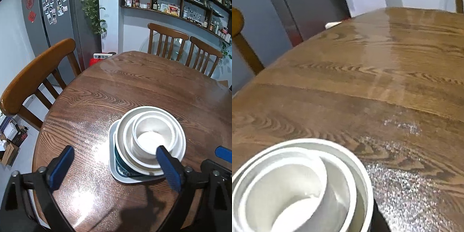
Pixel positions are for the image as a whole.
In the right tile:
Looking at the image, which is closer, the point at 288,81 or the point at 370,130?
the point at 370,130

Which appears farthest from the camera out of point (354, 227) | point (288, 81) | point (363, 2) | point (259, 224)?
point (363, 2)

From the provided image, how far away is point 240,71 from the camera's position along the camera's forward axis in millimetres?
1598

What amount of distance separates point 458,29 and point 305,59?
0.301 metres

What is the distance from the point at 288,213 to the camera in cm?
23.5

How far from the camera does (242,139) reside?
1.282 ft

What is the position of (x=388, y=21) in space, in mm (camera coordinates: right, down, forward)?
(88, -204, 555)

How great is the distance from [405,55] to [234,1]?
104.8cm

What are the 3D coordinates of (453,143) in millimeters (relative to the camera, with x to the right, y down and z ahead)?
(121, 26, 296)

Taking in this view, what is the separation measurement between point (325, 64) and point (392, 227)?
0.321 metres

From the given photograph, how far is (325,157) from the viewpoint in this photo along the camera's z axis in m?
0.222

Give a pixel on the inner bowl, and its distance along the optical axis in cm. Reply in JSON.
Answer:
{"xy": [289, 210], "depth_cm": 23.7}

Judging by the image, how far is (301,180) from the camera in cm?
23.0

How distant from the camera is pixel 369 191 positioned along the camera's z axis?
19.6cm

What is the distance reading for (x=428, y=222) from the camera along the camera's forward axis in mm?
234

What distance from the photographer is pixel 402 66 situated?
0.424 metres

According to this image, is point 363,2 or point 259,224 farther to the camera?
point 363,2

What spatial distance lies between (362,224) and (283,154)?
3.67 inches
